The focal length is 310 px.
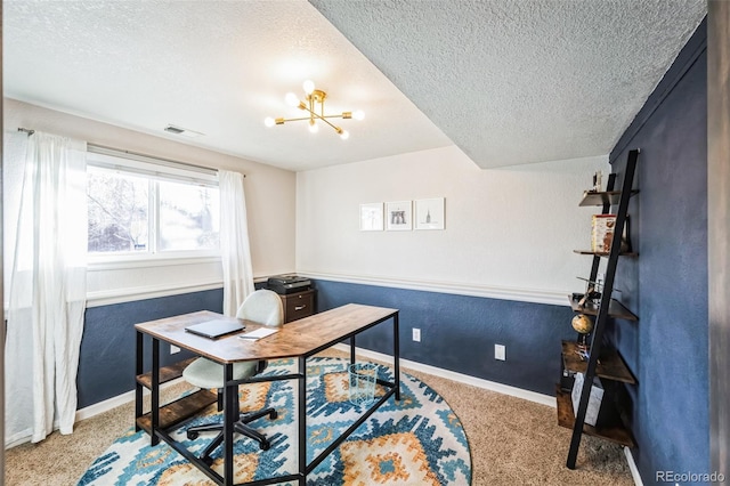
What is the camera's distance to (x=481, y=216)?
9.89 feet

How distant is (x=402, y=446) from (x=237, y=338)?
1.28 m

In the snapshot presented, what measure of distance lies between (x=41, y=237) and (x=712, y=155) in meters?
3.35

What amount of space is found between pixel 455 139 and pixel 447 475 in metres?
2.11

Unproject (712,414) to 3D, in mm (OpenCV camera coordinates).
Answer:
(656, 324, 595)

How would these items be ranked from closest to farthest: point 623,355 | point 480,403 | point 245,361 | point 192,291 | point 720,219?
1. point 720,219
2. point 245,361
3. point 623,355
4. point 480,403
5. point 192,291

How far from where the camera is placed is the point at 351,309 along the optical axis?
2590mm

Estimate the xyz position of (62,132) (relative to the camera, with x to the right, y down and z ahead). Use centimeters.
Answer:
(-228, -83, 237)

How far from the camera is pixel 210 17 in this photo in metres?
1.40

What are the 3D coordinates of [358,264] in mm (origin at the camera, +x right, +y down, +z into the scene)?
(-76, 257, 3830)

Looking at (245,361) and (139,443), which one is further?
(139,443)

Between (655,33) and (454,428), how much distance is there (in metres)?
2.39

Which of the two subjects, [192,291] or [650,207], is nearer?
[650,207]

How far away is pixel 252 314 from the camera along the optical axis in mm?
2381

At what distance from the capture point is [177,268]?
3.07 m

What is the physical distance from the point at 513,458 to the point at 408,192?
2452 millimetres

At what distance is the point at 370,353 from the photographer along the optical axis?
11.9 feet

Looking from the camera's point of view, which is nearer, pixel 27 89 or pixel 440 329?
pixel 27 89

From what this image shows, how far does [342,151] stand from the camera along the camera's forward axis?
11.1ft

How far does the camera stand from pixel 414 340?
3305mm

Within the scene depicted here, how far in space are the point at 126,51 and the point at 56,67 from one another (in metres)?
0.54

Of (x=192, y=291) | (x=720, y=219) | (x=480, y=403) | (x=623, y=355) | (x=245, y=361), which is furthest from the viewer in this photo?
(x=192, y=291)

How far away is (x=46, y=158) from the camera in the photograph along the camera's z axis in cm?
222
